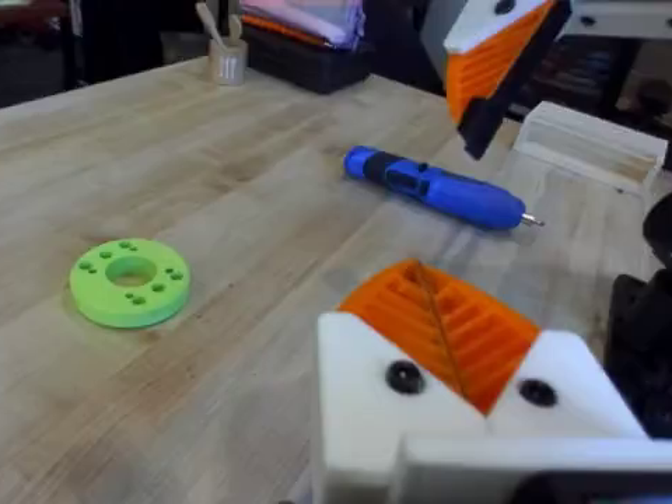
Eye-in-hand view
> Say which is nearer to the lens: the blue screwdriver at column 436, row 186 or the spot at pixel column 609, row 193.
The blue screwdriver at column 436, row 186
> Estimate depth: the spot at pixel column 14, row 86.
2452 mm
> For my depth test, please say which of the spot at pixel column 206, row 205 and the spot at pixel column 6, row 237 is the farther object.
The spot at pixel column 206, row 205
